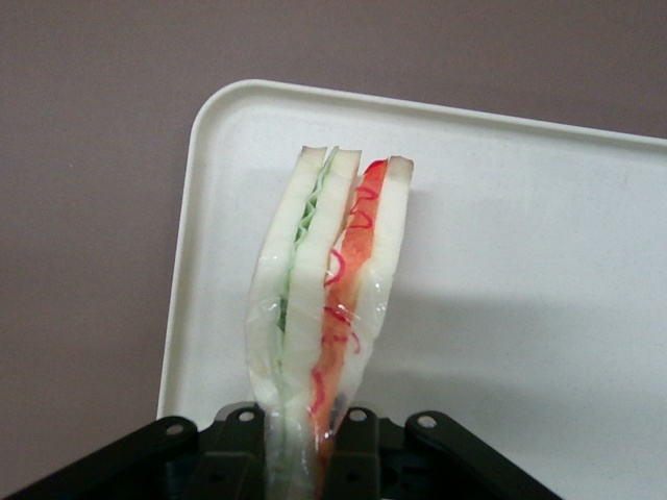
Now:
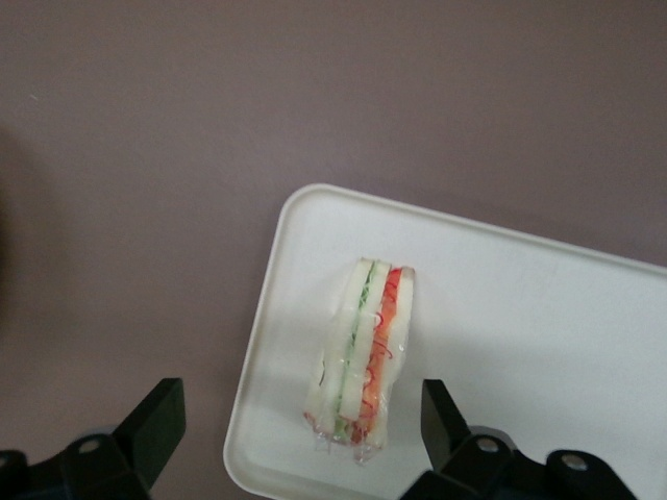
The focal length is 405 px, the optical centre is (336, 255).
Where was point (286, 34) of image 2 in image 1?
out of view
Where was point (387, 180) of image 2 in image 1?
[353, 66]
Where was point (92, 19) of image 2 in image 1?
out of view
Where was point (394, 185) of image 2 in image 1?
[365, 73]
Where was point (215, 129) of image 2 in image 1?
[77, 12]
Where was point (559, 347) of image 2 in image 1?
[640, 298]
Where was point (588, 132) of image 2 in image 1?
out of view
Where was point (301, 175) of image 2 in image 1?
[220, 72]
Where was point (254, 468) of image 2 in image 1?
out of view
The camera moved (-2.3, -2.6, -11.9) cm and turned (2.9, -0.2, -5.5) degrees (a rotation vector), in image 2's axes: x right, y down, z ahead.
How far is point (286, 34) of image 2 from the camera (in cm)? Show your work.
In image 1: out of view, so can't triangulate
Depth by eye ≈ 34.0 cm
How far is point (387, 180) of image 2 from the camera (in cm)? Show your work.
In image 1: (353, 66)
Lens distortion: small
With the camera's turn undone = (353, 66) rotated by (-2.9, 0.2, 5.5) degrees = (371, 93)
Shift in y = 93 - 180 = -87 px
Pixels from centre = 93 - 255 = -162 px
Depth = (focal length × move down - pixels from centre × move ahead) / shift = (405 × (-2.6) - (-162) × (-11.9)) / (-87) = (-1053 - 1927.8) / (-87) = -2980.8 / (-87) = 34.3 cm
